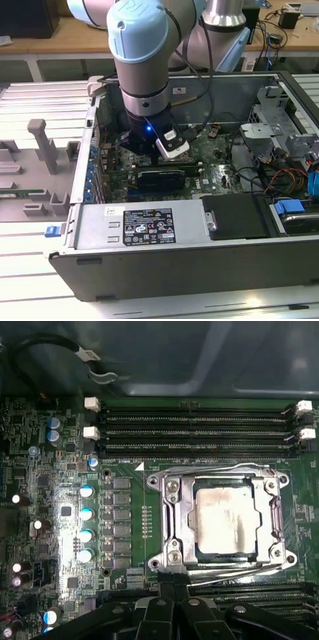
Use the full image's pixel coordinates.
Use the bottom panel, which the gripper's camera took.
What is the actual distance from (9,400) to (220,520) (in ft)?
0.56

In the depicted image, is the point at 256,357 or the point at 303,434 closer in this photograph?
the point at 256,357

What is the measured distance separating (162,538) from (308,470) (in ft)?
0.39

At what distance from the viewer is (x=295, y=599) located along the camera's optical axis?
0.18 metres

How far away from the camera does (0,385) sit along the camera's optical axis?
15.2 centimetres

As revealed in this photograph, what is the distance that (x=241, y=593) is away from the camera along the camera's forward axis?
0.577 ft

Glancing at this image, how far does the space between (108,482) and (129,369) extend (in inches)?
2.99

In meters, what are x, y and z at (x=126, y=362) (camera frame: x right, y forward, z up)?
(-0.020, 0.164, 0.073)

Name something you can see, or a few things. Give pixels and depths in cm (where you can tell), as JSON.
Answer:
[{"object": "thin wire lever", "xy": [207, 581]}, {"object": "cpu", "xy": [224, 519], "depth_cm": 17.7}]

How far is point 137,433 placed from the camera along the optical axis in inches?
7.43

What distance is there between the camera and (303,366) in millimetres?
168

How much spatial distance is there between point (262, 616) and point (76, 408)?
0.17 m

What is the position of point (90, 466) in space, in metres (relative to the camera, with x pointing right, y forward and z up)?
(-0.048, 0.183, 0.009)

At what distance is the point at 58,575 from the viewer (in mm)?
170

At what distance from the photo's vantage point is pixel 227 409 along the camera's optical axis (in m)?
0.20

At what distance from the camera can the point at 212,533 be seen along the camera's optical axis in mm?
175
